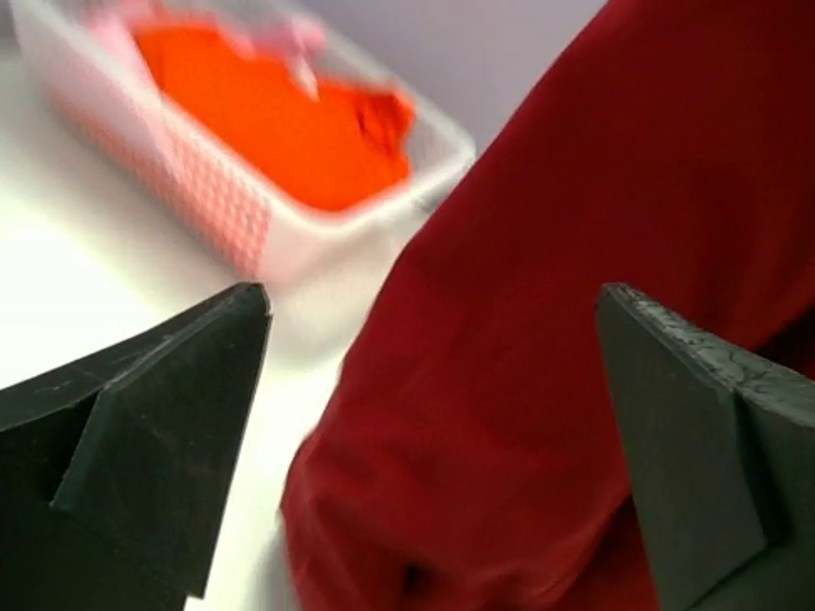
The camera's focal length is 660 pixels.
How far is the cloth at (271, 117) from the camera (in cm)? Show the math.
True span ≈ 21.7 cm
Edges: (147, 69), (409, 171)
Apparent span = √((409 - 147)² + (171 - 69)²) = 281 px
Distance = focal length · true span / apparent span = 660 · 21.7 / 281 = 51.0 cm
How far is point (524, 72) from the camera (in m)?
0.67
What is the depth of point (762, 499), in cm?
6.9
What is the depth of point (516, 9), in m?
0.65
